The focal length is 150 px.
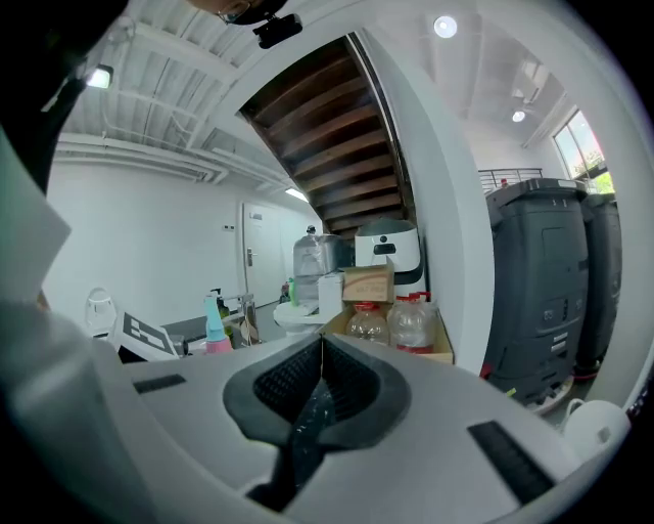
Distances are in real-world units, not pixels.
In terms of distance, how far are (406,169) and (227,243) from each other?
3.079 meters

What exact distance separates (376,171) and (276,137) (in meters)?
1.222

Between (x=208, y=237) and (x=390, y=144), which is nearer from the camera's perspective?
(x=390, y=144)

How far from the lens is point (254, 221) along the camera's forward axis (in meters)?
2.825

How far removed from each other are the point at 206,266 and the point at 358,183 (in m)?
2.527

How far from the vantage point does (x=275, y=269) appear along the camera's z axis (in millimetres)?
3158

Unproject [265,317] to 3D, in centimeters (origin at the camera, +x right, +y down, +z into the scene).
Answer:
(-102.2, 97.4, 237.6)

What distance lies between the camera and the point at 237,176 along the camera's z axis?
249.4 cm

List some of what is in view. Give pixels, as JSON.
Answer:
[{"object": "spray bottle", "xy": [213, 329]}]

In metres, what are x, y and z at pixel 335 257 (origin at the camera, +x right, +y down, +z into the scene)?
(0.091, -0.017, 1.575)

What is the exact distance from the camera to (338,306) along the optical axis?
101.9 cm

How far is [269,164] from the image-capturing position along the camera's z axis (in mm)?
2350

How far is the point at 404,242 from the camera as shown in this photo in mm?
1062

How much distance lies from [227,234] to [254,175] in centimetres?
117.2

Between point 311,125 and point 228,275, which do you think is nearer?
point 311,125

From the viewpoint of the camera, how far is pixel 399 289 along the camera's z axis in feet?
3.358

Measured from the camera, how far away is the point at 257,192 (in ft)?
9.411

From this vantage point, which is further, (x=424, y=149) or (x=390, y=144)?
(x=390, y=144)
